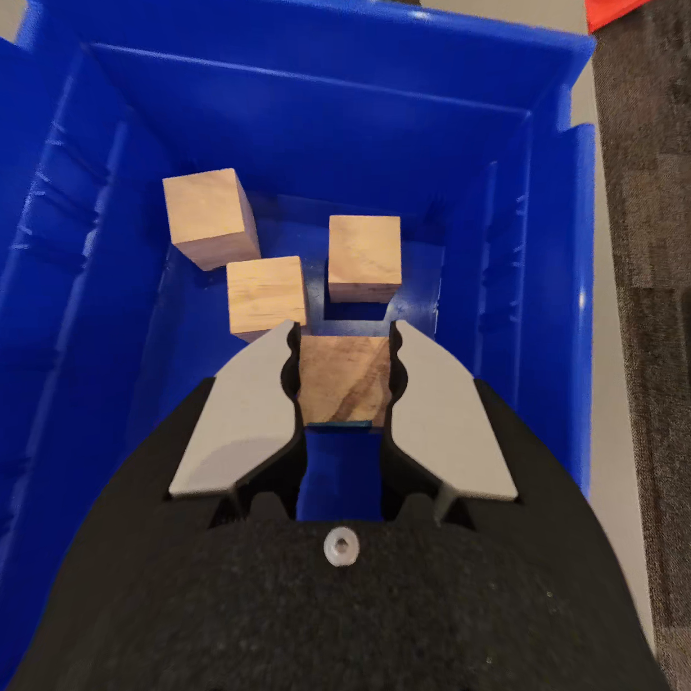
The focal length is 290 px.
What depth would a depth sensor at the camera report for the spot at column 80, row 168?
(a) 13.2 centimeters (b) 24.4 centimeters
a
What depth would a depth sensor at the camera report for the spot at column 96, row 362?
(a) 15.2 centimeters (b) 6.2 centimeters (c) 9.7 centimeters (d) 23.9 centimeters
a
What depth would a depth sensor at the camera report for the spot at column 679, row 170?
(a) 71.5 centimeters (b) 102.0 centimeters
b
What depth would a depth sensor at the camera report for the spot at column 185, row 143?
(a) 24.5 centimeters (b) 17.1 centimeters
b
What depth would a depth sensor at the camera report for the spot at column 624, row 386?
(a) 19.1 centimeters (b) 39.3 centimeters
a
What depth would a depth sensor at the camera report for the spot at column 245, row 358?
(a) 4.9 centimeters (b) 14.3 centimeters (c) 10.0 centimeters (d) 7.0 centimeters
c
Judge whether the spot at column 682, row 84 lies more than 40 centimeters away from the camera.
(a) Yes (b) No
a
